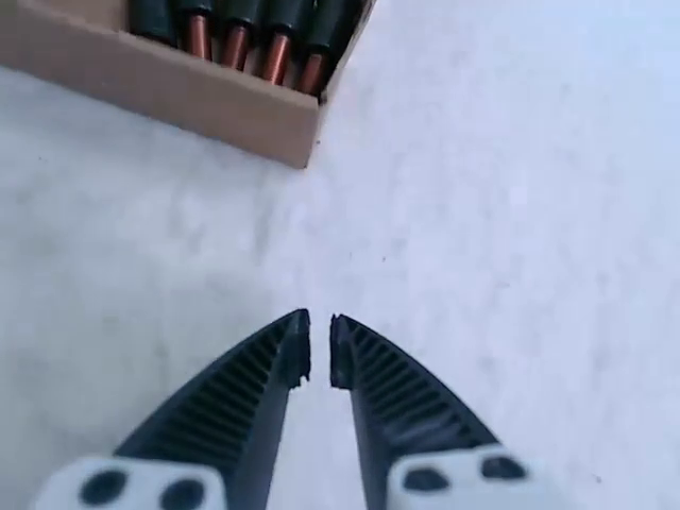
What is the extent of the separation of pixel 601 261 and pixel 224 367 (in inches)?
6.73

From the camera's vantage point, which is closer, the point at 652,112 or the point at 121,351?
the point at 121,351

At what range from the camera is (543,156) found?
22.7 cm

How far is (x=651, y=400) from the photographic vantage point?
183 millimetres

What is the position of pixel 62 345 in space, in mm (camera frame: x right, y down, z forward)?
(-92, 29, 153)

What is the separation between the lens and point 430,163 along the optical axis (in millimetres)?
213

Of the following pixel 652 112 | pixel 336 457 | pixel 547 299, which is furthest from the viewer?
pixel 652 112

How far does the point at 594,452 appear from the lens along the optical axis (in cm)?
17.0

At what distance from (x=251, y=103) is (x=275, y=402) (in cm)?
10.5

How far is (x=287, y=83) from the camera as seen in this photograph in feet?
0.689

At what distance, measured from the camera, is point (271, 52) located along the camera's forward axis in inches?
7.97

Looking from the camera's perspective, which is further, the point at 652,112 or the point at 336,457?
the point at 652,112

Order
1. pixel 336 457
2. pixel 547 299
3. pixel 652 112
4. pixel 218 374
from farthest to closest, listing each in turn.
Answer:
pixel 652 112, pixel 547 299, pixel 336 457, pixel 218 374

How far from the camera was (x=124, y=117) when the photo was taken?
0.193 m

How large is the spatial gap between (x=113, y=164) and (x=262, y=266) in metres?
0.070

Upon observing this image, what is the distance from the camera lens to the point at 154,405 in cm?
15.1

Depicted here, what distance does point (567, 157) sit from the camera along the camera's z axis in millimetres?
230

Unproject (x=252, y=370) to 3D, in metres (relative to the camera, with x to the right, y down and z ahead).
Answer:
(-0.022, 0.026, 0.107)

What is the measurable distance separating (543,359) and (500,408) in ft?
0.089

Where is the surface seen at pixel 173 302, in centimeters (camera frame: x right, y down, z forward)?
(-6.1, 1.6, 16.5)

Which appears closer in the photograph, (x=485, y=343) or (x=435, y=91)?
(x=485, y=343)

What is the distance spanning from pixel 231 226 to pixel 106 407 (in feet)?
0.239

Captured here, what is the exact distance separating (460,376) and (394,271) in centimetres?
4.6
